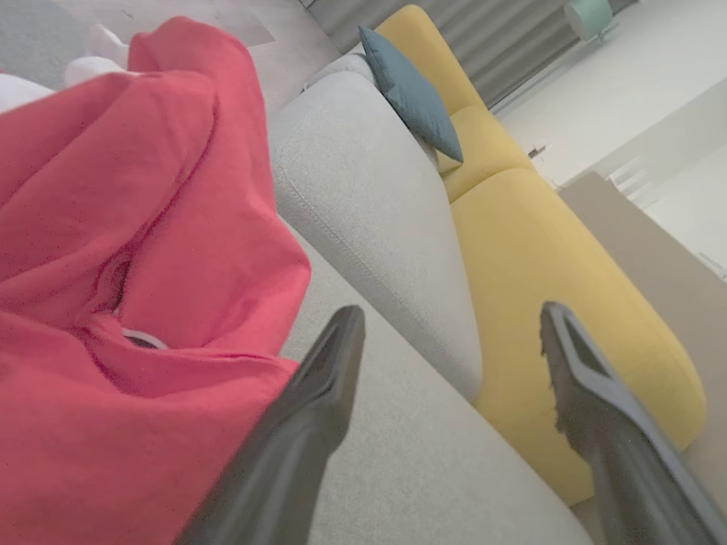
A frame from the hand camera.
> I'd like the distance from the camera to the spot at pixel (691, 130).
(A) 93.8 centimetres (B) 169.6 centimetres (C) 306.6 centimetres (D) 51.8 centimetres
B
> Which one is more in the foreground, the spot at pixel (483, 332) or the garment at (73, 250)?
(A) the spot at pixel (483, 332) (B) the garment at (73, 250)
B
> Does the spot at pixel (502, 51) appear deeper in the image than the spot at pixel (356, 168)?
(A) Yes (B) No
A
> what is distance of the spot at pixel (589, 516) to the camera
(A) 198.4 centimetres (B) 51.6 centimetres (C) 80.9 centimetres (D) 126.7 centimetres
C
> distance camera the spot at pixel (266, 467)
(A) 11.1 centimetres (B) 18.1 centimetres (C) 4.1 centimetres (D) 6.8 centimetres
D
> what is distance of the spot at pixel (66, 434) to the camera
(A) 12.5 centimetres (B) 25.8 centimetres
A
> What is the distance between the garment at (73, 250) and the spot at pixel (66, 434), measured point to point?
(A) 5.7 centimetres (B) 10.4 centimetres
A
